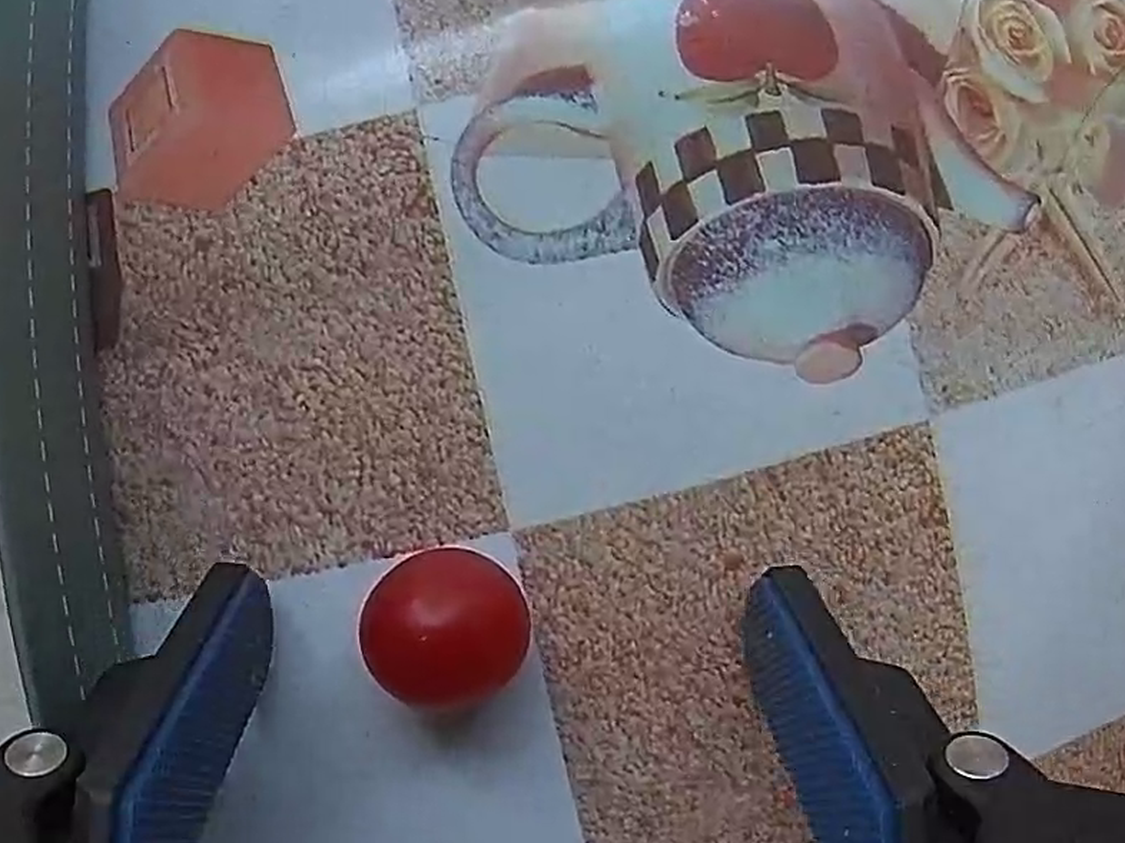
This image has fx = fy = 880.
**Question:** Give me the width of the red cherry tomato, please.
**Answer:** Around 2.1 cm across.

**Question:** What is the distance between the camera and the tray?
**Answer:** Approximately 10.9 cm.

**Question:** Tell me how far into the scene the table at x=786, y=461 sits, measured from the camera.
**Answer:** Approximately 12.2 cm.

